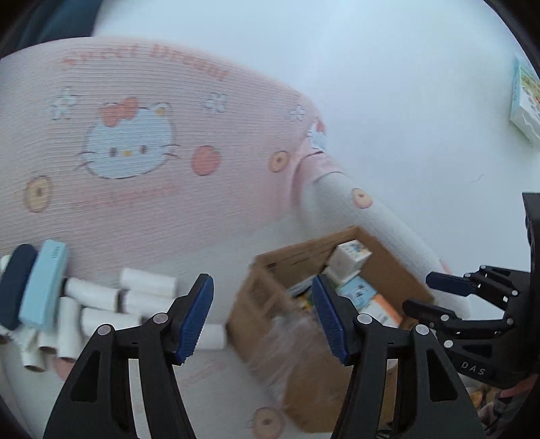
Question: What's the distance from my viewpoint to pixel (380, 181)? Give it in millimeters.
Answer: ~481 millimeters

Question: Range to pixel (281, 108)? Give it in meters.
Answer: ~0.460 meters

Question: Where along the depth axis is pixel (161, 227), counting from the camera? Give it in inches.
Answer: ~14.7 inches

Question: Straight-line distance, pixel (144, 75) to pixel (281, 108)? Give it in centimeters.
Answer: ~33.4 centimeters

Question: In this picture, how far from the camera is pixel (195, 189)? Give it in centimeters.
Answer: ~40.0 centimeters

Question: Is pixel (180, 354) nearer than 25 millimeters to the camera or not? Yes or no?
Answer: No

